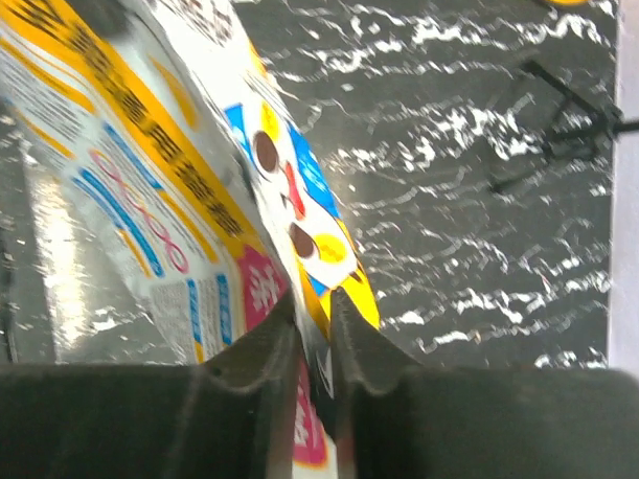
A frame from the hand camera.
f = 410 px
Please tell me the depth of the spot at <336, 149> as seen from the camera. 423 mm
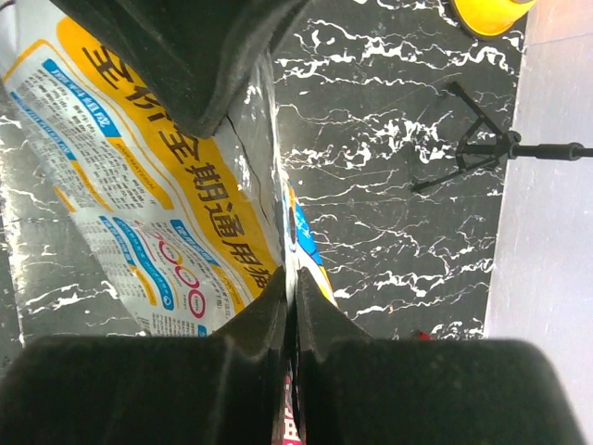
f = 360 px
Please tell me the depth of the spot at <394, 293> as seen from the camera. 554 mm
